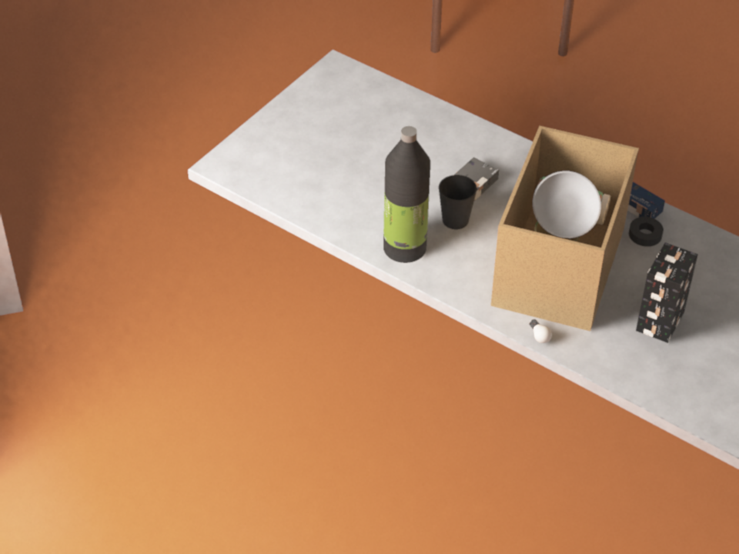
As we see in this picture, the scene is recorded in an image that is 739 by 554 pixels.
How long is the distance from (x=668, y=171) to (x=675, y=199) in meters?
0.114

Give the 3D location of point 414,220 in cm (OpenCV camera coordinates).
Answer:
(8.8, -11.1, 295.3)

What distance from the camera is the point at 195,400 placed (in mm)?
3577

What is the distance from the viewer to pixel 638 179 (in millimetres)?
4122

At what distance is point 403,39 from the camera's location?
4.542 metres

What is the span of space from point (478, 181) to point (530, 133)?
3.710 ft

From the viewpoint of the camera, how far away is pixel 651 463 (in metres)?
3.461

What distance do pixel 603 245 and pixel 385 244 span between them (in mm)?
480

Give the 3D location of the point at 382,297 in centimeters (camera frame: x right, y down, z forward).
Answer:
(3.4, 5.1, 381.2)

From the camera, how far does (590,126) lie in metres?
4.274

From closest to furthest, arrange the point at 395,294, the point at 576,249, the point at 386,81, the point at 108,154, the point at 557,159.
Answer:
the point at 576,249 → the point at 557,159 → the point at 386,81 → the point at 395,294 → the point at 108,154

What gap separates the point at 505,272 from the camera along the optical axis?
2878mm

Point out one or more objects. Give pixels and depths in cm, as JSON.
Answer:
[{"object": "bottle", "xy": [406, 199], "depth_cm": 290.9}]

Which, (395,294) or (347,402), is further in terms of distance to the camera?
(395,294)

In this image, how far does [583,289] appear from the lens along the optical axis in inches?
111.82

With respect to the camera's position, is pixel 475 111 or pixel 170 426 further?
pixel 475 111

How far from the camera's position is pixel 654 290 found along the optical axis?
2.817 m

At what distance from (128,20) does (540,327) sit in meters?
2.200
